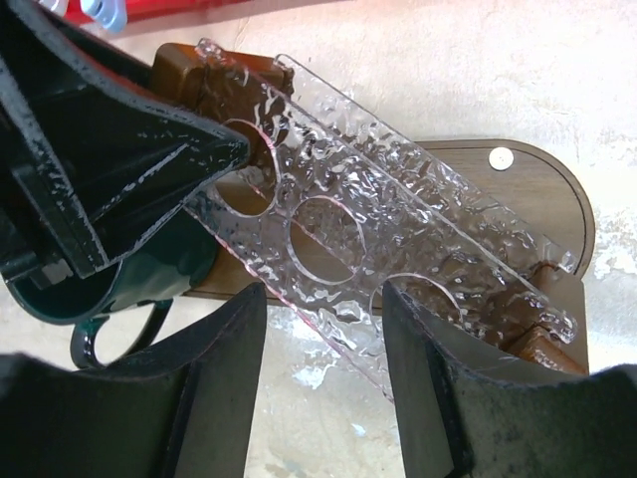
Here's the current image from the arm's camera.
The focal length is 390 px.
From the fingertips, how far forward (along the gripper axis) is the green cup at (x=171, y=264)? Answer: about 4.9 cm
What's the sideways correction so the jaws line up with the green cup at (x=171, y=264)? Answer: left by 8.5 cm
